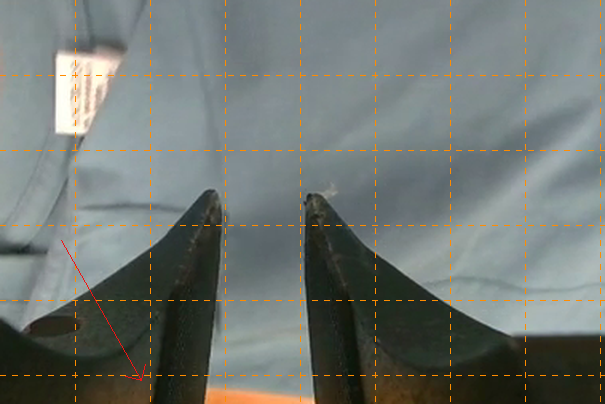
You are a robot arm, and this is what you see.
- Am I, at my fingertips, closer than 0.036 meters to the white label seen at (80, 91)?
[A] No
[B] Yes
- A
